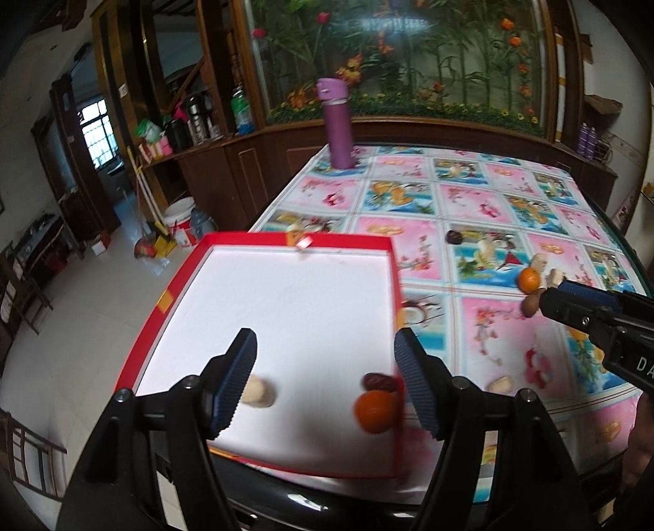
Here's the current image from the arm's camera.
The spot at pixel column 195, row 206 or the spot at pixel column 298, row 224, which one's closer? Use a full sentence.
Between the spot at pixel column 195, row 206 and the spot at pixel column 298, row 224, the nearer to the camera turns out to be the spot at pixel column 298, row 224.
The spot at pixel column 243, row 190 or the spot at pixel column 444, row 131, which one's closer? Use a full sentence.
Between the spot at pixel column 243, row 190 and the spot at pixel column 444, row 131, the nearer to the camera turns out to be the spot at pixel column 444, row 131.
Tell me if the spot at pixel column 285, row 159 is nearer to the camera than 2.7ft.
no
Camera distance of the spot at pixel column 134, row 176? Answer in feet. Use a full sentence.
Measured from the camera, the spot at pixel column 134, row 176 is 5.0ft away.
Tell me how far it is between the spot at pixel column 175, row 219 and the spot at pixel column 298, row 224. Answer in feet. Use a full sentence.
The distance of the spot at pixel column 175, row 219 from the spot at pixel column 298, row 224 is about 5.3ft.
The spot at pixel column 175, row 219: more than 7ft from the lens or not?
no
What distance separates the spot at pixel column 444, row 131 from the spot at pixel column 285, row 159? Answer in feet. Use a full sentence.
The spot at pixel column 444, row 131 and the spot at pixel column 285, row 159 sit about 3.1ft from each other.
